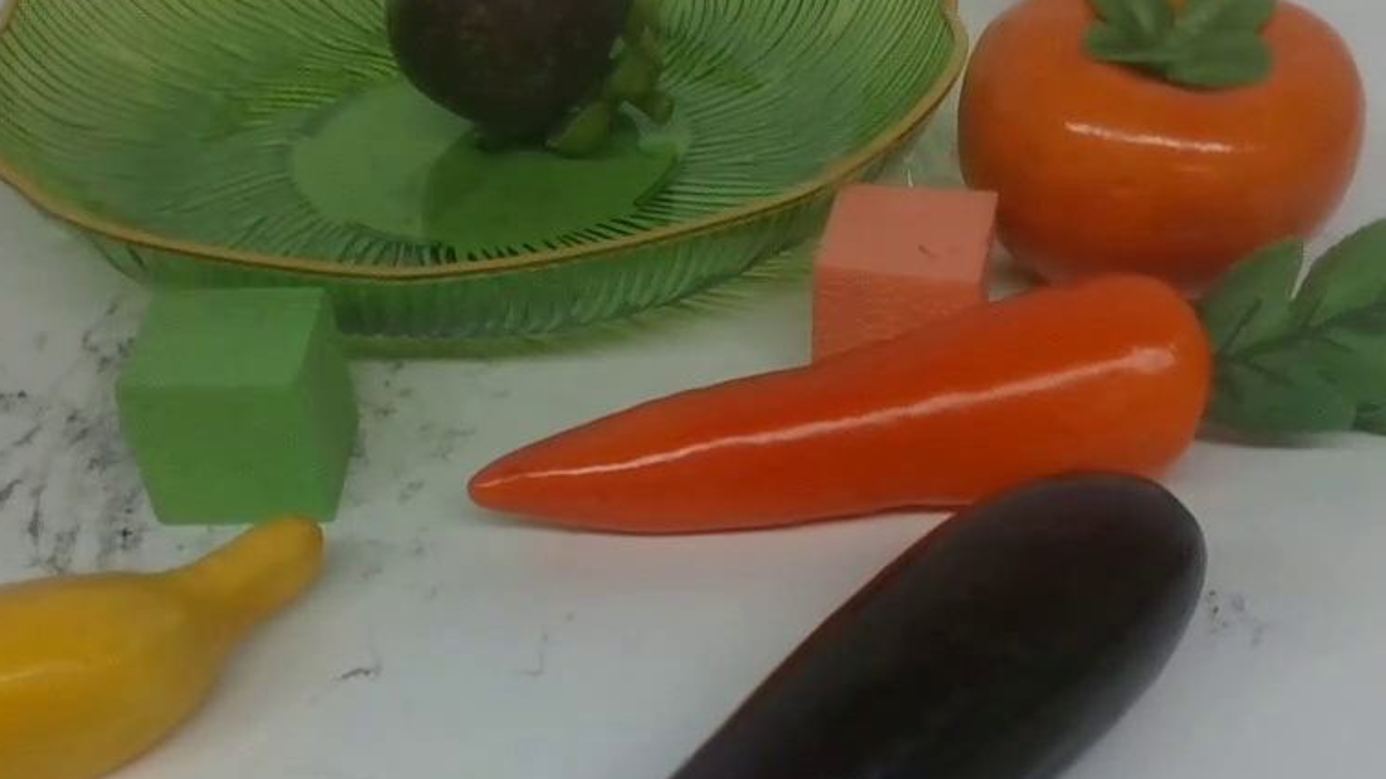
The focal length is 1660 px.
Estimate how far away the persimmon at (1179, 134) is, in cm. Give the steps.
Real span: about 8.5 cm
Edges: (958, 111), (1358, 153)
Apparent span = sqrt((1358 - 958)^2 + (153 - 111)^2) = 402 px
Distance from the camera = focal length * real span / apparent span = 1660 * 8.5 / 402 = 35.1 cm
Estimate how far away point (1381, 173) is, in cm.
43.2
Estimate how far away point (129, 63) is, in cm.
43.4
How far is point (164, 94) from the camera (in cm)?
43.9
